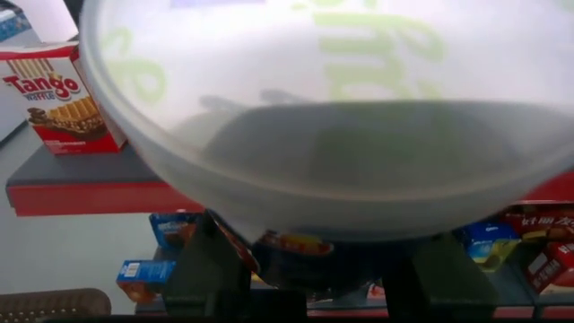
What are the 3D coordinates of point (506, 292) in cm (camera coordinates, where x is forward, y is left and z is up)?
(64.2, -48.4, -27.6)

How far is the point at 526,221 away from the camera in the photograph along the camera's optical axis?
672mm

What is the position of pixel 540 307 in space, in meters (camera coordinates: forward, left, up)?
(0.623, -0.540, -0.297)

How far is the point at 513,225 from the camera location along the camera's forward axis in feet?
2.224

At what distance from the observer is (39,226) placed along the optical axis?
49.71 inches

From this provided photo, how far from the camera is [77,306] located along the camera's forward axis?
0.304 m

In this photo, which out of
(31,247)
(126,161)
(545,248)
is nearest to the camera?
(126,161)

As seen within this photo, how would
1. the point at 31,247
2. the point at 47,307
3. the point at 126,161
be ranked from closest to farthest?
the point at 47,307 < the point at 126,161 < the point at 31,247

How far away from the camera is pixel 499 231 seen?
2.034 ft

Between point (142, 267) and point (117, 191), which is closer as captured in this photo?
point (117, 191)

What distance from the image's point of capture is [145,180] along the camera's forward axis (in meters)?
0.364

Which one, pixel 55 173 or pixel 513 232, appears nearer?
pixel 55 173

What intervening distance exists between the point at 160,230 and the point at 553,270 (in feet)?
2.794

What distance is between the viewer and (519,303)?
63.2 cm

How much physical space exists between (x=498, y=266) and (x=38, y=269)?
1518 millimetres

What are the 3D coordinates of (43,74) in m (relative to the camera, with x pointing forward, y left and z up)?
(0.325, 0.263, 0.101)

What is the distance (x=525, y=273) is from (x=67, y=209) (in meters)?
0.882

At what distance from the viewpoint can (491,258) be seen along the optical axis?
65.0cm

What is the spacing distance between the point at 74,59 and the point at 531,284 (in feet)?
3.009

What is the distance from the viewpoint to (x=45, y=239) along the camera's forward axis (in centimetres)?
122.5

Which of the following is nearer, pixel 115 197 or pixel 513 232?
pixel 115 197

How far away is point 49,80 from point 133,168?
12.9 centimetres

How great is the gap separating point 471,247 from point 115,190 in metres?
0.661
